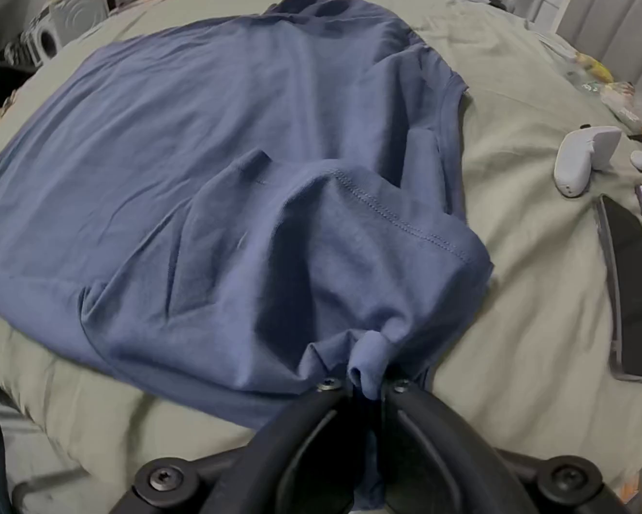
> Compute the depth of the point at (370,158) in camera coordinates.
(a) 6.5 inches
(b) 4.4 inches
(a) 6.5 inches
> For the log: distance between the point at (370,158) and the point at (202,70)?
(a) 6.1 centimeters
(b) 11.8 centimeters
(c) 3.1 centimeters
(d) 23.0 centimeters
(d) 23.0 centimeters
